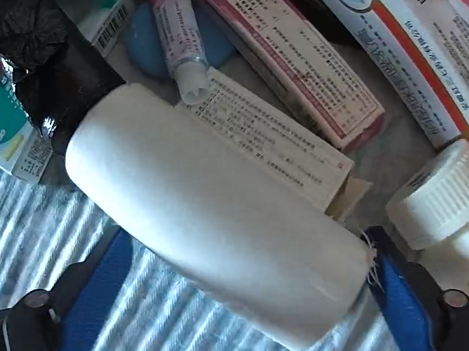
The black bag roll at pixel (57, 72) sits toward which compass direction, west or east, if this photo was taken with the camera level and looking north?
Answer: west
If this photo were rotated a full 360 degrees, would the black bag roll at pixel (57, 72) end up to the right or left of the plain white roll at pixel (250, 241)?
Answer: left
